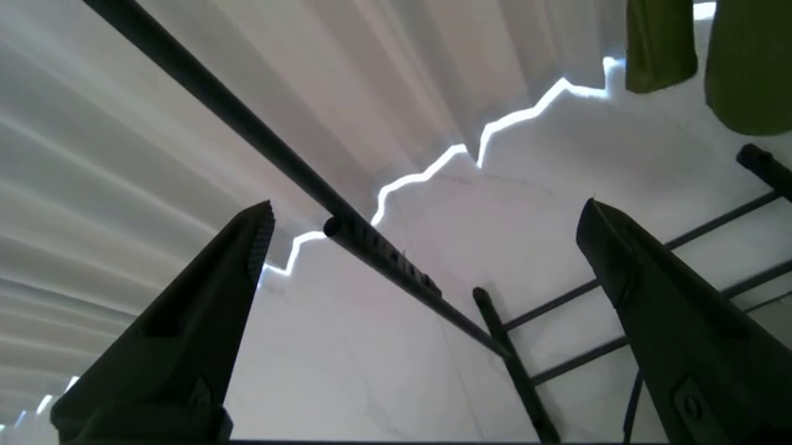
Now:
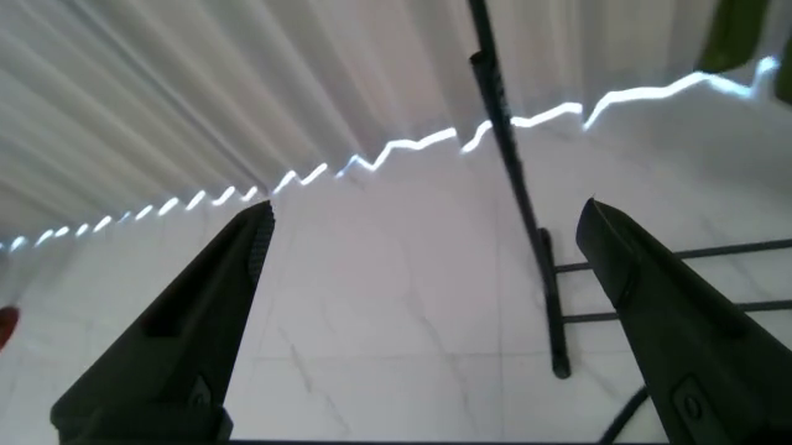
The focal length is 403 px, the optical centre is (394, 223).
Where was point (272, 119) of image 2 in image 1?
[157, 263]
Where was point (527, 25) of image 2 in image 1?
[385, 93]
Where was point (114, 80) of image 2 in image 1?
out of view
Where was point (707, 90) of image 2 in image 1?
[571, 99]
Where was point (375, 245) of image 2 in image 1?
[317, 358]
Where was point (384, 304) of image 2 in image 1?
[347, 425]
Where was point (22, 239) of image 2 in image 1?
out of view
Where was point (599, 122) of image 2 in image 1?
[489, 156]
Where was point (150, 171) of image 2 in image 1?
[34, 361]
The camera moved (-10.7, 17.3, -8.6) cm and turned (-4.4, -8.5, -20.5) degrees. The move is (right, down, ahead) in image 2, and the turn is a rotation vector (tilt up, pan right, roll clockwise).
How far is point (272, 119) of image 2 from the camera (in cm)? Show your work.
Same point in image 1: (157, 263)
Lens distortion: small
With the camera's turn undone = (157, 263) rotated by (4.4, 8.5, 20.5) degrees = (236, 161)
Disparity in y = 161 - 119 = 42 px
Pixels from centre = 161 - 223 = -62 px
Depth = (focal length * move down - pixels from centre * move ahead) / disparity = (403 * 17.3 - (-62) * (-8.6)) / 42 = (6971.9 - 533.2) / 42 = 6438.7 / 42 = 153.3 cm
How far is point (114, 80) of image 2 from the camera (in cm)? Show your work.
Same point in image 1: out of view, so can't triangulate
Estimated depth: about 141.6 cm
